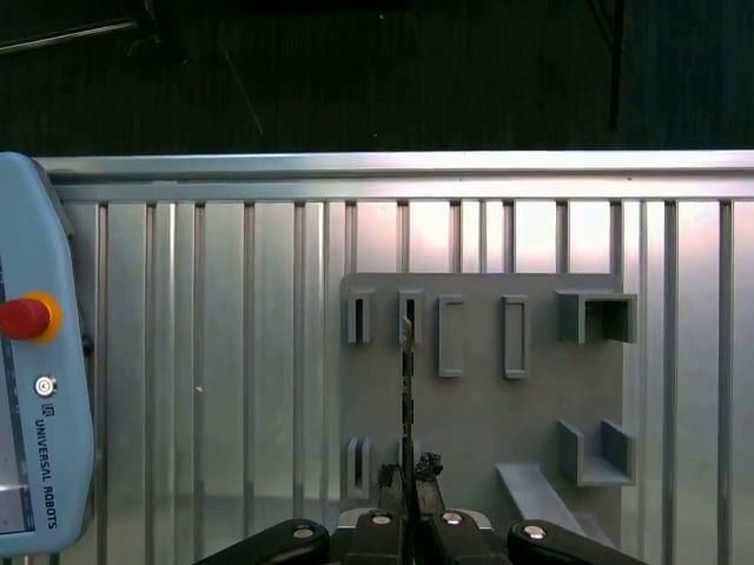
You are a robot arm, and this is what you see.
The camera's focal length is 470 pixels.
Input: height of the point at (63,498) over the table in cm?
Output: 3.5 centimeters.
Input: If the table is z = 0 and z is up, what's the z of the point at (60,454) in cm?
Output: 3.5 centimeters.
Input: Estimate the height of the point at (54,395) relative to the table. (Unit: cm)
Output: 3.6 centimeters.
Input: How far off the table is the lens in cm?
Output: 35.4 centimeters.
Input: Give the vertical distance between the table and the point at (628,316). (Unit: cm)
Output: 4.5 centimeters.
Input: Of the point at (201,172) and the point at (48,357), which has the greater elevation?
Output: The point at (48,357).
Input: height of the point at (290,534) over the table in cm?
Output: 25.0 centimeters.
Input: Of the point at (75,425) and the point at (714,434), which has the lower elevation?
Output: The point at (714,434).
